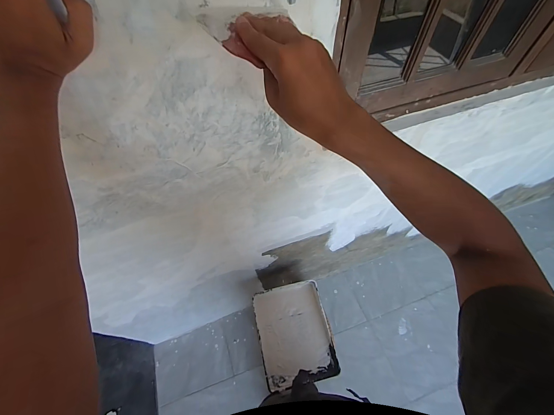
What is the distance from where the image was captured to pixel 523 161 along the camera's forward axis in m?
1.030

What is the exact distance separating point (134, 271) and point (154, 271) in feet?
0.208

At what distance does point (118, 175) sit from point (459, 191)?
509 mm

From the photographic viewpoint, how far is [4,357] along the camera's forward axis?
0.161 meters

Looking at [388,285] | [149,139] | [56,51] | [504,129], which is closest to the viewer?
[56,51]

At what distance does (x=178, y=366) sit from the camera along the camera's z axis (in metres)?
1.310

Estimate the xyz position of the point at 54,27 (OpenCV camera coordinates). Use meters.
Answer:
(-0.213, -0.172, 0.240)

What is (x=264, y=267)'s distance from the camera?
1.053 metres

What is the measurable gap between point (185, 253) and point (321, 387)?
40.42 inches

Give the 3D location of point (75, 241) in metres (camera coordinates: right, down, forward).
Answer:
(-0.197, 0.034, 0.245)

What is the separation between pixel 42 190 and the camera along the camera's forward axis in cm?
22.8

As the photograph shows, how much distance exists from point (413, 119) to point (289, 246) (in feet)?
1.916

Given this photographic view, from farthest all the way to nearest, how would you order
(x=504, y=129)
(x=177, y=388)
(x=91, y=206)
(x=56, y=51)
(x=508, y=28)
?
1. (x=177, y=388)
2. (x=504, y=129)
3. (x=508, y=28)
4. (x=91, y=206)
5. (x=56, y=51)

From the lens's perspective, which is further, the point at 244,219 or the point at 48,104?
the point at 244,219

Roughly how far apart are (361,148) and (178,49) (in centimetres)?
26.3

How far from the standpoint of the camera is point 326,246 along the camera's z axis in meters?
1.093

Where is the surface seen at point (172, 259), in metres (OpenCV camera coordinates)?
(-0.315, 0.156, 0.754)

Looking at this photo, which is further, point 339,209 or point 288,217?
point 339,209

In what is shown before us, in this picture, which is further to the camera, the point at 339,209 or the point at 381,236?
the point at 381,236

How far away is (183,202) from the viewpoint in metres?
0.548

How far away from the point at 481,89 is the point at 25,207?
0.890 meters

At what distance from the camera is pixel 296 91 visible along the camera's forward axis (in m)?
0.240

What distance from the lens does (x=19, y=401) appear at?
0.159 metres
